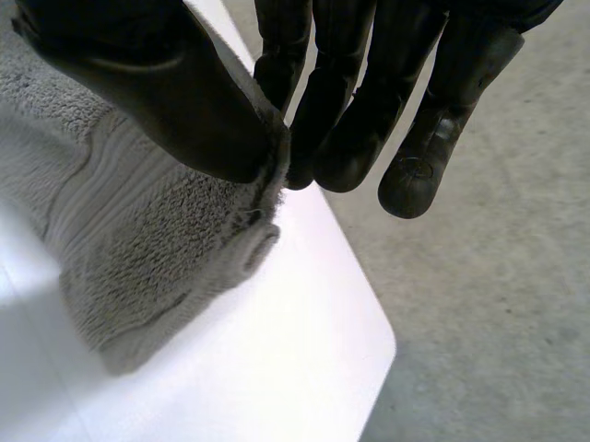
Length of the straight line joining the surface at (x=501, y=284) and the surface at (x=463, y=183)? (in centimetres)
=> 18.3 cm.
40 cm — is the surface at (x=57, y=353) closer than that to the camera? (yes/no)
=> Yes.
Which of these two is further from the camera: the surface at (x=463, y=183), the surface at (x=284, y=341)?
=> The surface at (x=463, y=183).
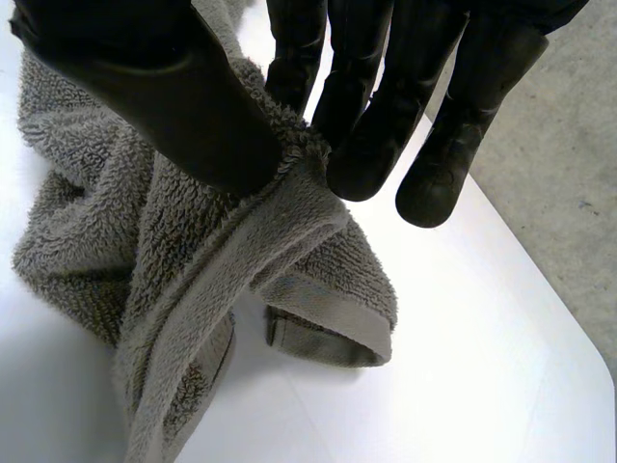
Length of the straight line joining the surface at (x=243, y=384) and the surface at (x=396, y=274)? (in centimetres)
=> 18.1 cm.
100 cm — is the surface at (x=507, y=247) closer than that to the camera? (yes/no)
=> Yes.
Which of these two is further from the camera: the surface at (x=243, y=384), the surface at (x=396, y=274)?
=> The surface at (x=396, y=274).
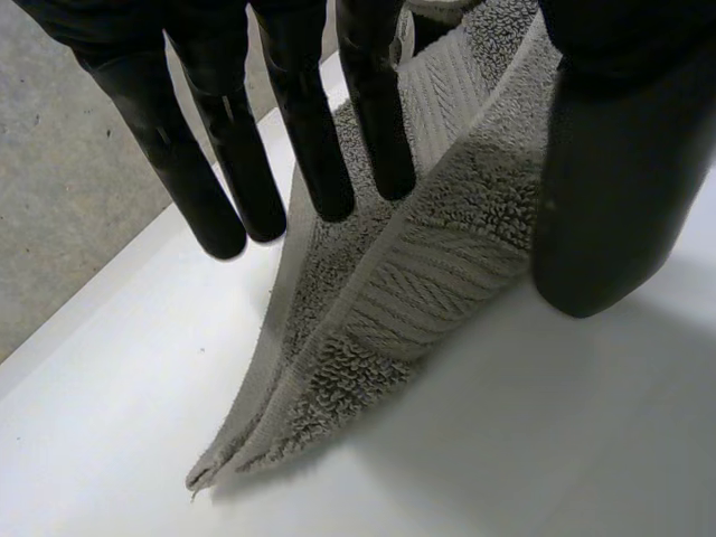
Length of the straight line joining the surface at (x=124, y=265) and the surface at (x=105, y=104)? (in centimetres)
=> 18.3 cm.
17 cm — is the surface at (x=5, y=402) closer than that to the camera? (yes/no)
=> No.
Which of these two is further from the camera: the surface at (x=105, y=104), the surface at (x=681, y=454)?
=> The surface at (x=105, y=104).
